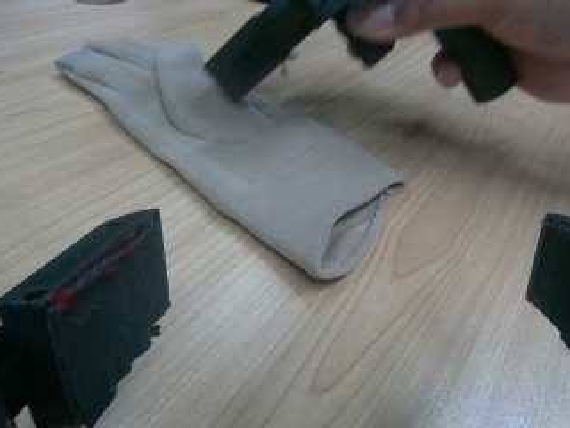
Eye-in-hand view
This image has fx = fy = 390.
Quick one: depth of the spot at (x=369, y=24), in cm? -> 17.4 cm or so.
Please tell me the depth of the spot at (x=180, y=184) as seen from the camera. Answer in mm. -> Roughly 193 mm from the viewpoint.
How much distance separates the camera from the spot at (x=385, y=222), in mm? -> Close to 180 mm.
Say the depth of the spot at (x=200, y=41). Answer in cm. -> 32.8 cm, roughly.
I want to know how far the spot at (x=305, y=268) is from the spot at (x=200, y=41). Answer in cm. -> Estimated: 25.3 cm.
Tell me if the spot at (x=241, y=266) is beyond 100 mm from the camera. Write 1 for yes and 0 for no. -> 1
